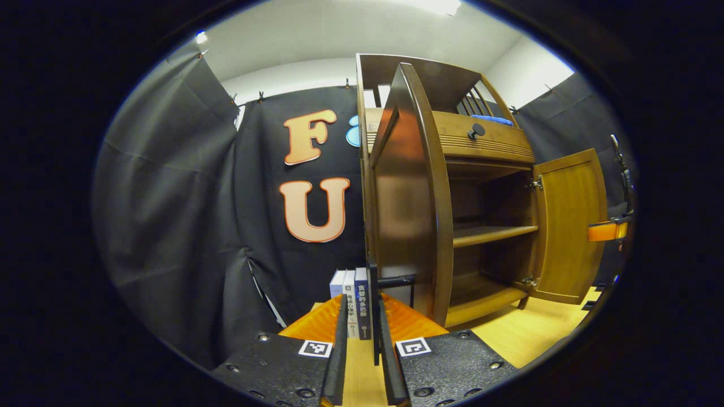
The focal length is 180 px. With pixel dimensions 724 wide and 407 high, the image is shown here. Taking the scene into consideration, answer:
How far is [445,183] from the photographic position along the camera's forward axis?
0.422 ft

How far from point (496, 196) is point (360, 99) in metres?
0.640

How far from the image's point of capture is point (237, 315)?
1.628 feet

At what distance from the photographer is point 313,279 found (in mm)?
795

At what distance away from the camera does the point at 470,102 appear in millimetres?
619

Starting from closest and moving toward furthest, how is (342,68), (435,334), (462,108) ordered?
(435,334) → (462,108) → (342,68)

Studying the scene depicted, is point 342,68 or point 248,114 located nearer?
point 248,114

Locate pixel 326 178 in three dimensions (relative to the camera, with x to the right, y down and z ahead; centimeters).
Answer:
(-14.7, -13.3, 76.4)

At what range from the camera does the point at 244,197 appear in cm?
72.7

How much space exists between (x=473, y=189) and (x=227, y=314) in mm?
1197

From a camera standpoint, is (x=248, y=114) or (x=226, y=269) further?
(x=248, y=114)

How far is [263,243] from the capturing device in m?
0.760

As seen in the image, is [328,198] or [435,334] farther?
[328,198]

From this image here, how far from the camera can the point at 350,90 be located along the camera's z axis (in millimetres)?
834

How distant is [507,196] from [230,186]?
3.830ft

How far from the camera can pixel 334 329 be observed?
0.080m

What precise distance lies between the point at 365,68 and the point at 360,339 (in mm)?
1162

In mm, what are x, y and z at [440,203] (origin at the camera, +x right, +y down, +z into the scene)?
(60, -2, 126)

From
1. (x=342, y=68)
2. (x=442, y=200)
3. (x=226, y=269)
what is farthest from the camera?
(x=342, y=68)

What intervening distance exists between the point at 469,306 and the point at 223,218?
1033mm

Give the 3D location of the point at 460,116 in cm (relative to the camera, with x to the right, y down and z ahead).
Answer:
(27.3, -27.4, 38.1)

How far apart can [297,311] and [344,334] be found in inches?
39.82

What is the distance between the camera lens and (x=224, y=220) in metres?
0.624
